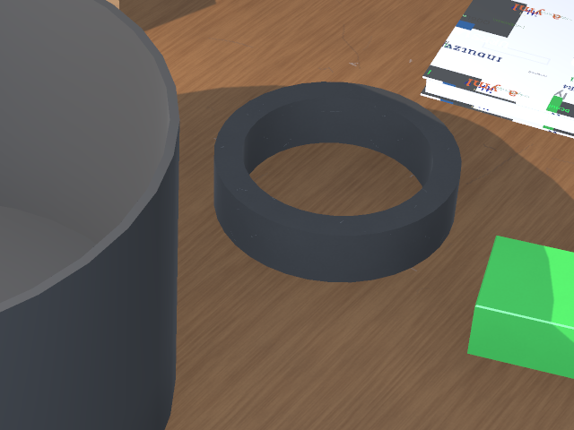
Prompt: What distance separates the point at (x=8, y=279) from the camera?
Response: 55.2 cm

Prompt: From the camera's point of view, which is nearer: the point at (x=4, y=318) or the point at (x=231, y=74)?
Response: The point at (x=4, y=318)

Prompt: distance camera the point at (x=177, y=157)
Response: 44.8 cm

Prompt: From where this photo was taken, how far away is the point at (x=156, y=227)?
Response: 43.0 cm

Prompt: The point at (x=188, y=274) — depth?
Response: 56.3 cm

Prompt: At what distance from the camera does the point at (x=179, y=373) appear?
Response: 52.4 cm

